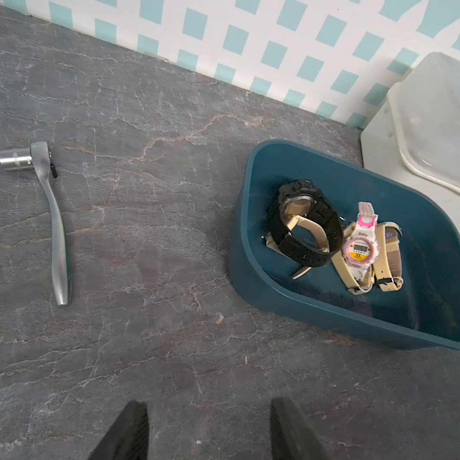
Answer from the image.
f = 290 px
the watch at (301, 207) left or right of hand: Right
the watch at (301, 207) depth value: 31.3 centimeters
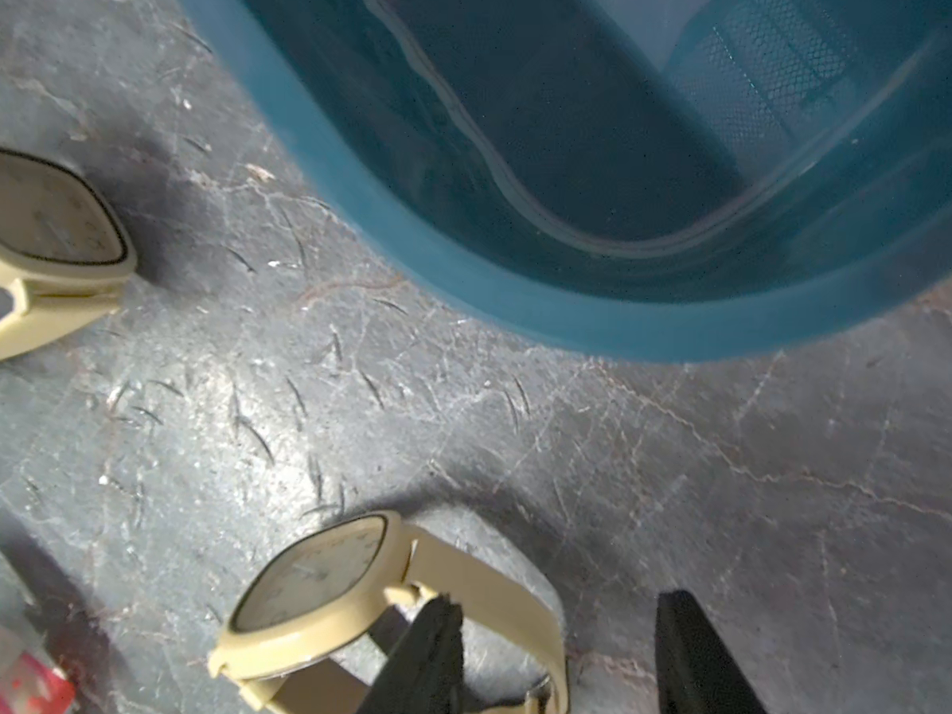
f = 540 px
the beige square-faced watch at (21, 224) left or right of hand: Left
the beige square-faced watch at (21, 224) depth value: 10.5 centimeters
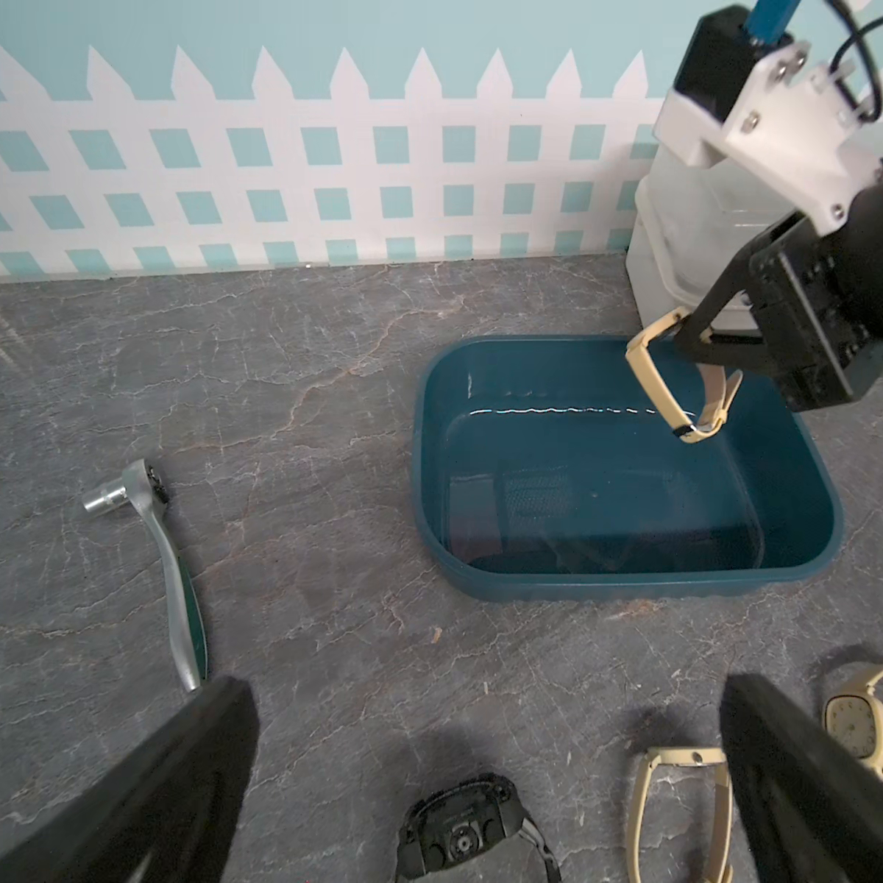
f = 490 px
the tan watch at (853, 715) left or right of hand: Right
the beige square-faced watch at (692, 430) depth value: 27.7 centimeters
